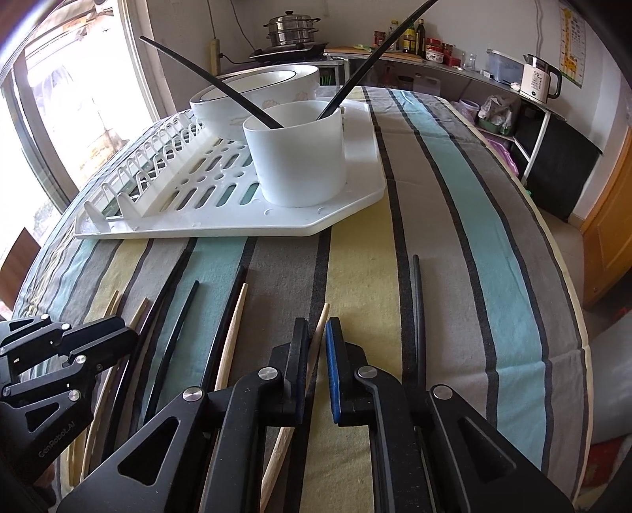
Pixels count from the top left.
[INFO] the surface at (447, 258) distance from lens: 0.146 meters
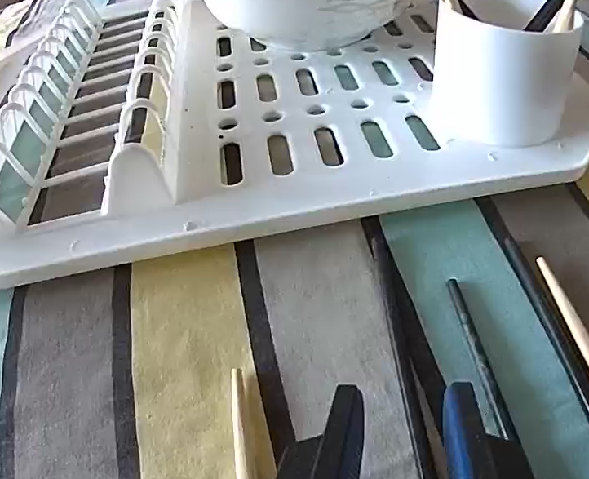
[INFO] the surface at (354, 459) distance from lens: 0.095 meters
